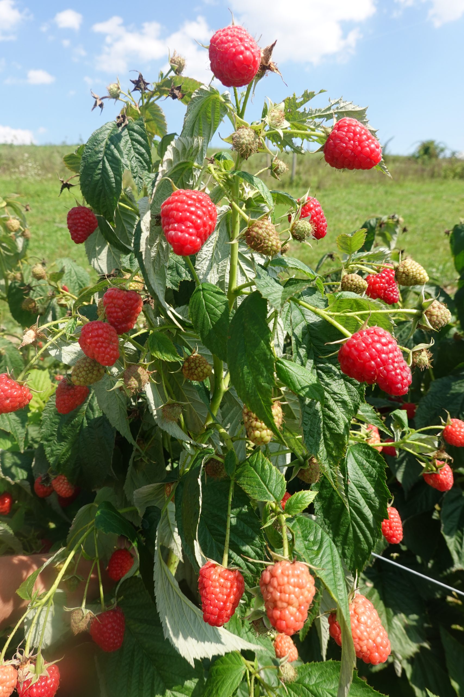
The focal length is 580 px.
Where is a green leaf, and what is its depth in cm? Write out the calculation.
Location: (252, 357)
Edge pixels: (247, 295), (272, 429)
Apparent size = √((272 − 247)² + (429 − 295)²) = 136 px
Real size ≈ 4.9 cm
Depth = focal length × real size ÷ apparent size = 580 × 4.9 ÷ 136 = 20.9 cm
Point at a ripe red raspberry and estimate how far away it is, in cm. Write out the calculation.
Location: (287, 594)
Edge pixels: (286, 561), (289, 636)
Apparent size = √((289 − 286)² + (636 − 561)²) = 75 px
Real size ≈ 2.6 cm
Depth = focal length × real size ÷ apparent size = 580 × 2.6 ÷ 75 = 20.1 cm
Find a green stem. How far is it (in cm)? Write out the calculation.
Location: (228, 525)
Edge pixels: (224, 566), (232, 478)
Apparent size = √((232 − 224)² + (566 − 478)²) = 88 px
Real size ≈ 3.4 cm
Depth = focal length × real size ÷ apparent size = 580 × 3.4 ÷ 88 = 22.4 cm
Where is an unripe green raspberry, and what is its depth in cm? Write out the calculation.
Location: (259, 426)
Edge pixels: (247, 436), (281, 407)
Apparent size = √((281 − 247)² + (436 − 407)²) = 45 px
Real size ≈ 1.7 cm
Depth = focal length × real size ÷ apparent size = 580 × 1.7 ÷ 45 = 21.9 cm
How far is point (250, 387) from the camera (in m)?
0.208
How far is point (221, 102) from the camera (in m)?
0.241
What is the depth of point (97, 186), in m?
0.266
